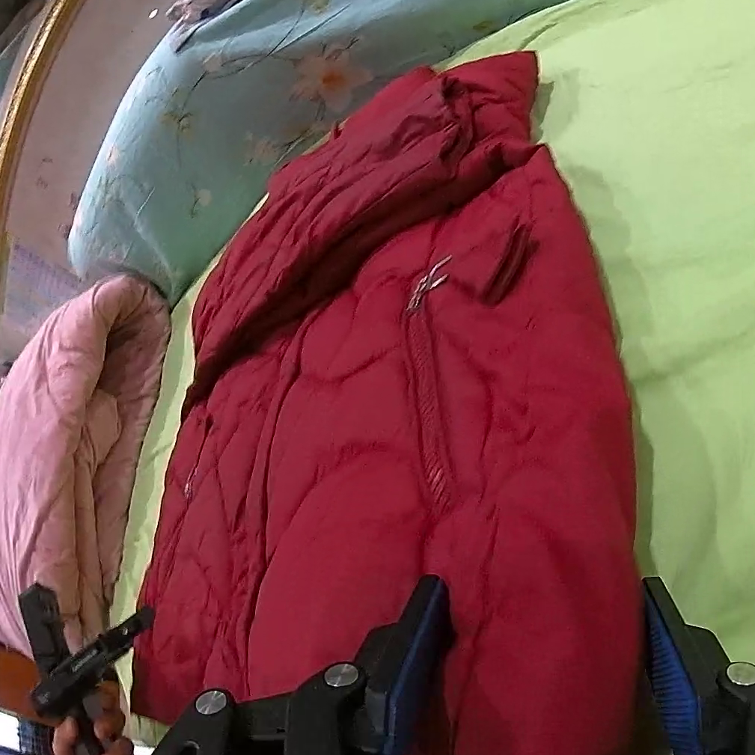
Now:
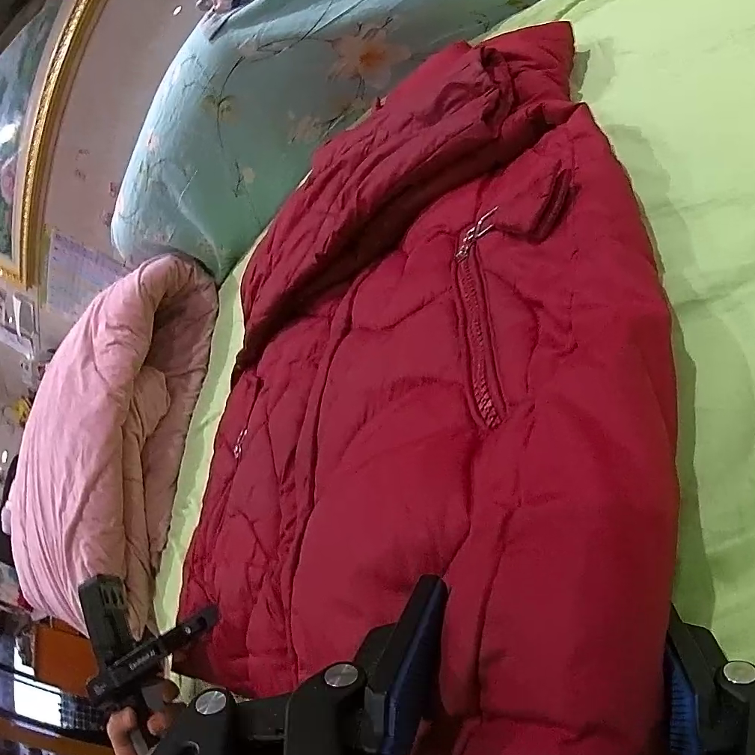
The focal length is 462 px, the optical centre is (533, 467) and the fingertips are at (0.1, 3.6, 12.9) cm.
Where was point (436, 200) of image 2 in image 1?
[389, 240]
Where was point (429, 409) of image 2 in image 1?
[379, 480]
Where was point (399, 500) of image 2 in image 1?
[350, 578]
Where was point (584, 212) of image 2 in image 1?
[540, 275]
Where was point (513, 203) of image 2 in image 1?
[468, 256]
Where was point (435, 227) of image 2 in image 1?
[387, 271]
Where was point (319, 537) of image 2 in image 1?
[271, 605]
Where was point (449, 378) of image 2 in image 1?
[399, 447]
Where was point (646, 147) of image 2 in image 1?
[607, 194]
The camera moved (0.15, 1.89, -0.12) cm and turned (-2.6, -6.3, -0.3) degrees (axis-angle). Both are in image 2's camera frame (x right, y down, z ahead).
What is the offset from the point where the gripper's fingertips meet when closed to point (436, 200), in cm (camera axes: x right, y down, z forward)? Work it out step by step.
Match in image 1: (389, 240)
Lens distortion: too large to triangulate
Estimated depth ≈ 26.0 cm
Right of the camera ≈ -6.3 cm
Down from the camera ≈ -17.4 cm
Offset = (right, down, depth) − fingertips = (-6.3, -17.4, 26.0) − (0.1, 3.6, 12.9) = (-6.4, -21.0, 13.1) cm
Between the fingers? no
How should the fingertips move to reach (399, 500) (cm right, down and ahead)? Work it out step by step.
Match in image 1: (350, 578)
Lens distortion: too large to triangulate
Estimated depth ≈ 14.3 cm
Right of the camera ≈ -4.3 cm
Down from the camera ≈ 1.1 cm
Offset = (right, down, depth) − fingertips = (-4.3, 1.1, 14.3) − (0.1, 3.6, 12.9) = (-4.4, -2.5, 1.4) cm
Between the fingers? no
